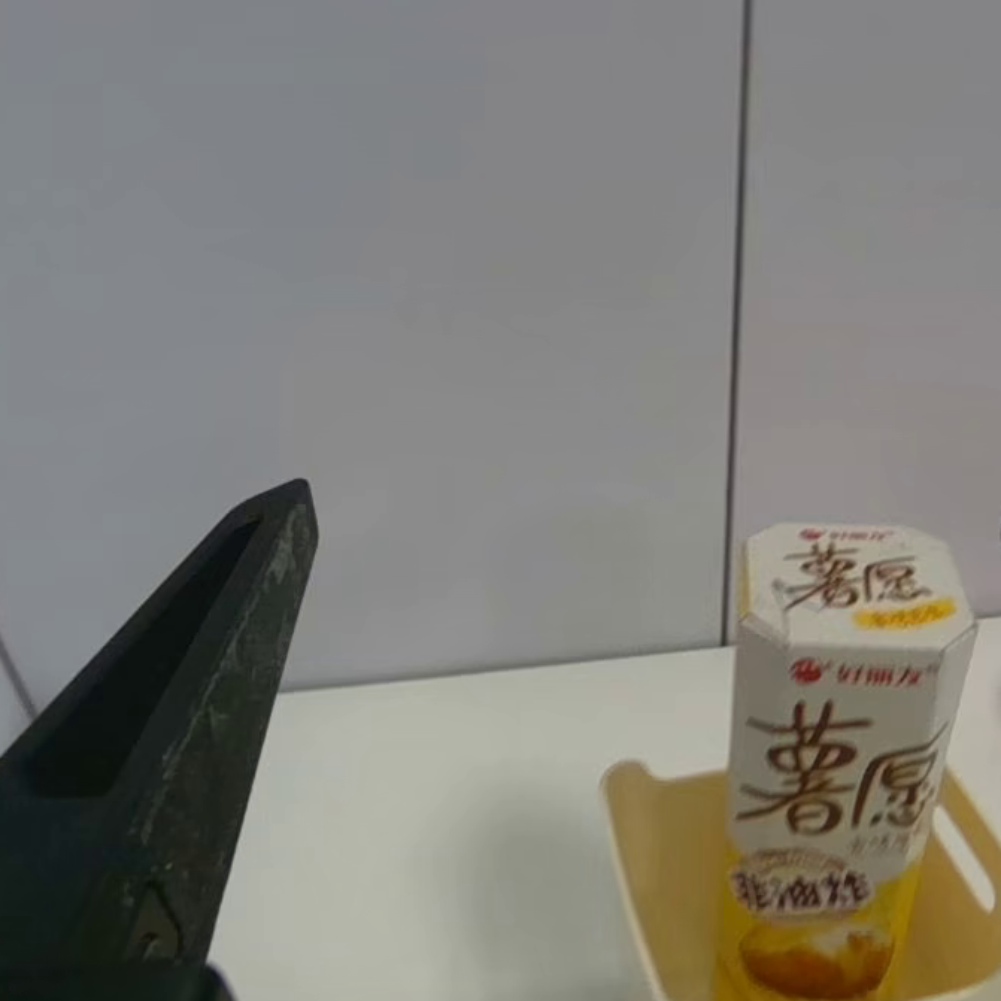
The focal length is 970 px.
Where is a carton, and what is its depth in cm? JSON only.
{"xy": [855, 612], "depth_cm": 24.9}
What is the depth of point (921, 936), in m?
0.339
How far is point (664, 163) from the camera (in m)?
0.414
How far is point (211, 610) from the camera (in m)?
0.097
